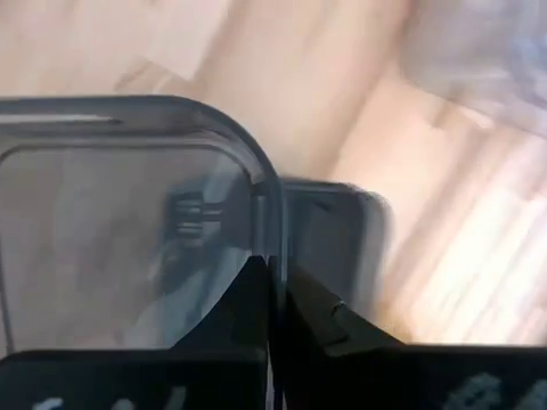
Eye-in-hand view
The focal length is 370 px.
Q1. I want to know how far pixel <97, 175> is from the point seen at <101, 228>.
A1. 3.8 centimeters.

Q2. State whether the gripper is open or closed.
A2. The gripper looks closed on the rim of the clear container.

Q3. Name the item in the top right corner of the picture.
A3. a blurry clear plastic-like object

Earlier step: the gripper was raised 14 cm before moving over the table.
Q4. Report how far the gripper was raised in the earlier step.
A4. 14 cm

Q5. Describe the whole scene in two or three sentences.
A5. A clear, grey-tinted container with rounded corners fills much of the left side, held at its rim near the black gripper. Behind it is a dark grey object with rounded corners, and a blurry transparent item sits in the top right. Everything is over a light wood-grain surface.

